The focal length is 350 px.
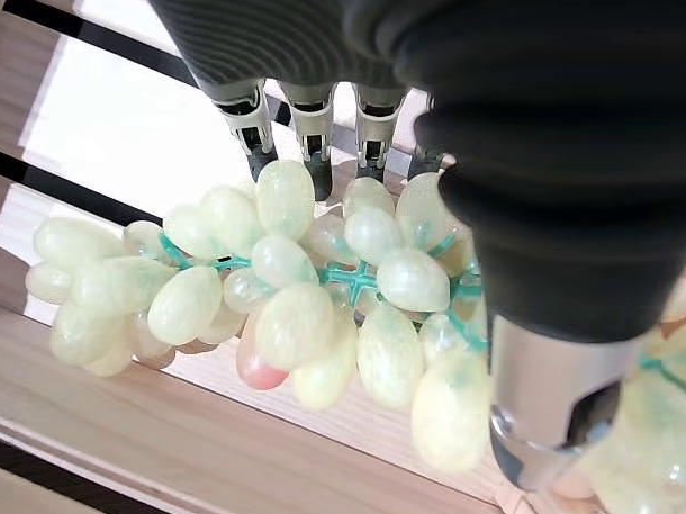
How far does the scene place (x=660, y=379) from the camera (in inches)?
3.41

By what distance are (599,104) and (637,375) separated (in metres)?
0.080

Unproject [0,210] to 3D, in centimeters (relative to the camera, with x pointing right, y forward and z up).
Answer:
(-17.0, 17.8, 2.3)

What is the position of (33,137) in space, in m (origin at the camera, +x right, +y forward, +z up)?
(-0.151, 0.176, 0.058)

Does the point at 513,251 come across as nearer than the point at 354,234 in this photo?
Yes

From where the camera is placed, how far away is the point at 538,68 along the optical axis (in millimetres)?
51

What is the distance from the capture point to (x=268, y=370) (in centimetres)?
10.3

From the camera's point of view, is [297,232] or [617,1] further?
[297,232]

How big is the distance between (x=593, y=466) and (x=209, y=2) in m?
0.141

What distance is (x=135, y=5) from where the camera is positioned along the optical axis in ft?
0.567

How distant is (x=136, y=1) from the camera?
0.173 metres

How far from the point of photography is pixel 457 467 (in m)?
0.090

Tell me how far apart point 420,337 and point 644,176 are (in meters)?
0.066

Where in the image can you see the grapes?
(304, 308)

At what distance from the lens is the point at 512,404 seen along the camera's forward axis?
0.258ft

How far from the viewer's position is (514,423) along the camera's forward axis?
7.8cm

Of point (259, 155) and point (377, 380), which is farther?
point (259, 155)
